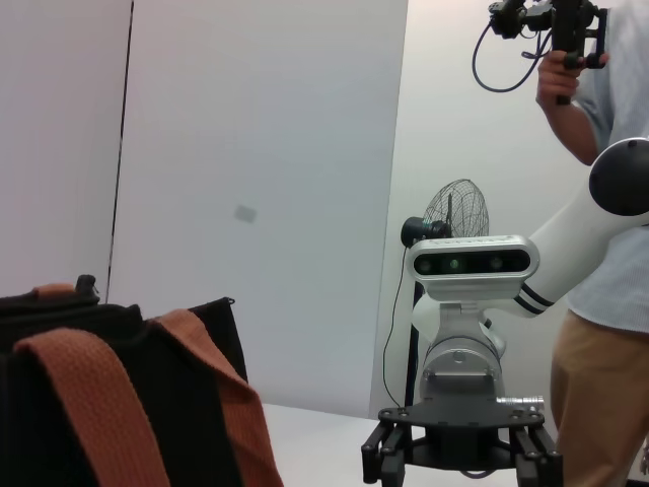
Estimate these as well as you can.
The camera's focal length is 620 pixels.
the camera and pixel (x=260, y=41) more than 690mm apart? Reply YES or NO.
YES.

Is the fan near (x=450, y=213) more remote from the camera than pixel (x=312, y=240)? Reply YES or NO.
YES.

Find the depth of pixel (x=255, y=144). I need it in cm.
Approximately 88.3cm.

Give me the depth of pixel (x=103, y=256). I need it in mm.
Approximately 895mm.

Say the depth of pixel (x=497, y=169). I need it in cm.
Approximately 238.4cm.

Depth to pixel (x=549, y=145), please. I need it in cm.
Approximately 234.6cm.

